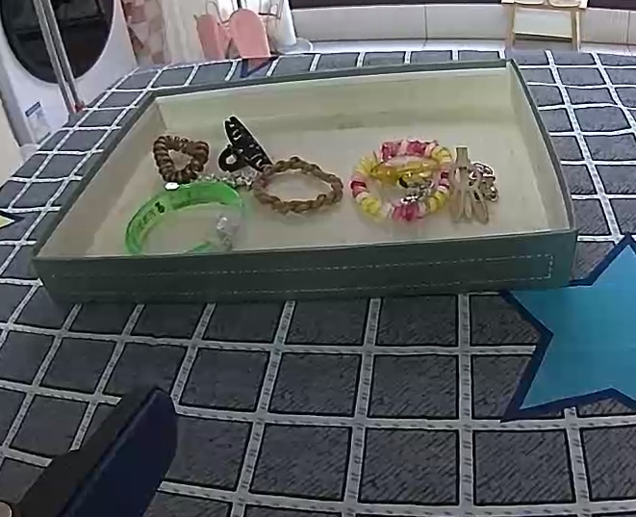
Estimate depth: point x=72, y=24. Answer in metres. approx. 1.596 metres
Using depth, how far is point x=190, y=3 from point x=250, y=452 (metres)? approx. 1.989 metres
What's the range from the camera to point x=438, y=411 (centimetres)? approx. 23.4 centimetres
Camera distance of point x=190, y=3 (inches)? approx. 75.6 inches
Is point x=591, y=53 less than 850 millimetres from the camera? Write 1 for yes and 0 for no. 1
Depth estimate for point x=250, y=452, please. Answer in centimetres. approx. 23.5 centimetres
